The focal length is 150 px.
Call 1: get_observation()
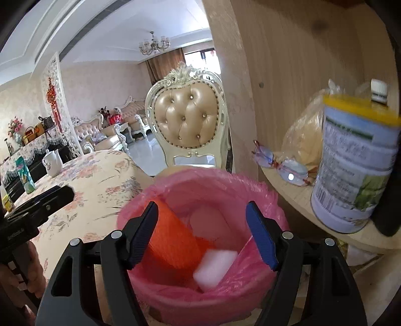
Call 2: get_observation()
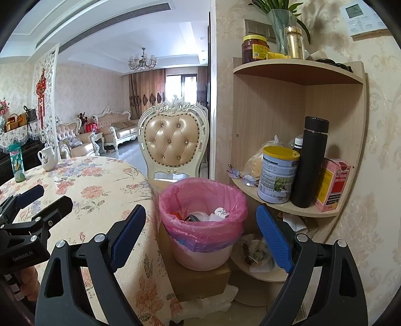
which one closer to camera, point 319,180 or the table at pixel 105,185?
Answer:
Point 319,180.
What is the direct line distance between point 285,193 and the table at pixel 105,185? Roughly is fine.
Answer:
60 cm.
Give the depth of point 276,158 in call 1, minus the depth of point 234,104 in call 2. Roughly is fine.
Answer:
-24 cm.
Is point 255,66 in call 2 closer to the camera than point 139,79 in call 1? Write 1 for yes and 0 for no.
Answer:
1
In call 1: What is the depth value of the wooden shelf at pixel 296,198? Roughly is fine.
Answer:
18 cm.
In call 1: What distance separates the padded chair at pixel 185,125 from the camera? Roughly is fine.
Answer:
87 cm.
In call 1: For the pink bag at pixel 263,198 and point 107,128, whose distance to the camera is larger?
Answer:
Point 107,128.
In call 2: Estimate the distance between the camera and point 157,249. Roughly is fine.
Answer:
32 cm.
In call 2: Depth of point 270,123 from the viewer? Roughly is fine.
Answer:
49 cm.
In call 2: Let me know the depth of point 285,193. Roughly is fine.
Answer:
35 cm.
